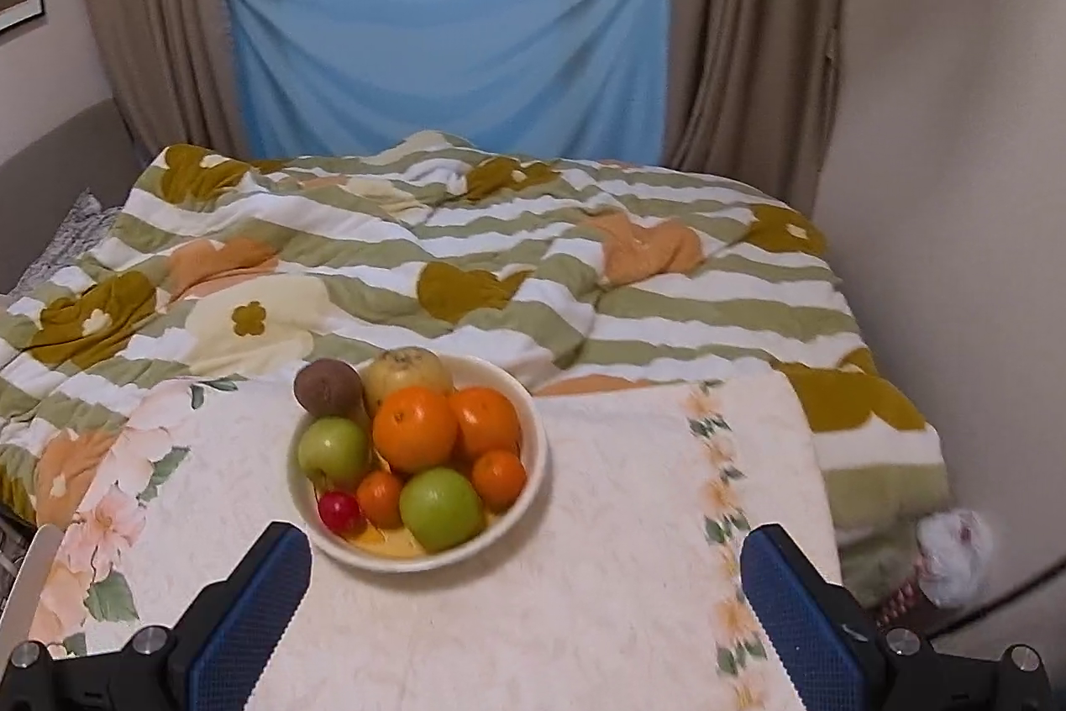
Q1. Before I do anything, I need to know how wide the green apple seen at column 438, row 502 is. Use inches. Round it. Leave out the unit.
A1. 2

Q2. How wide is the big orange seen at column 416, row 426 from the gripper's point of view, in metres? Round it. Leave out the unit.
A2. 0.06

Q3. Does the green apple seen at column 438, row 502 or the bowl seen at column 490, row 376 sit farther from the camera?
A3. bowl

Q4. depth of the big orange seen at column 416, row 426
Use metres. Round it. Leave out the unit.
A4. 0.33

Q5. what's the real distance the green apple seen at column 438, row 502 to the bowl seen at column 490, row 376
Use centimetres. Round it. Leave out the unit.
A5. 13

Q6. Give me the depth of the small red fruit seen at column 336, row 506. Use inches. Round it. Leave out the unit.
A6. 13

